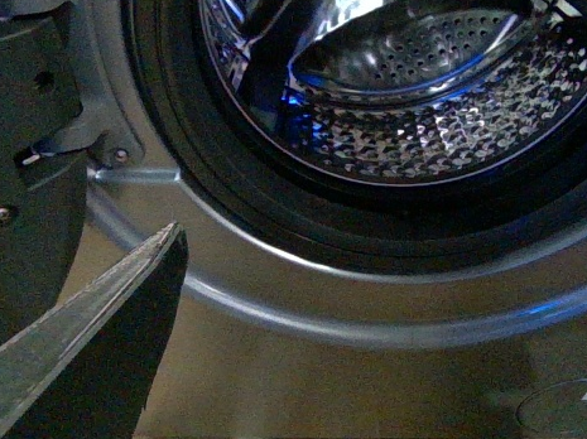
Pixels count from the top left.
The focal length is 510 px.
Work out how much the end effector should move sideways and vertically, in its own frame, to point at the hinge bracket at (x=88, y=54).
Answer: To center the hinge bracket at (x=88, y=54) on the tool axis, the gripper moves 152 millimeters to the left and 29 millimeters down.
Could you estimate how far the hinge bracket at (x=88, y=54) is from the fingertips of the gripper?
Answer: From the fingertips, the distance to the hinge bracket at (x=88, y=54) comes to 250 millimeters.
